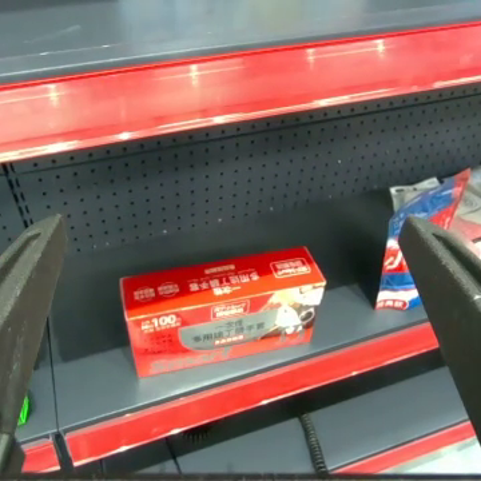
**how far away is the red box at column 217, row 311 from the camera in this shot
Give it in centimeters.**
about 50.8 centimeters

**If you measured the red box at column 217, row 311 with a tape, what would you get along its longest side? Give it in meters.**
about 0.235 meters

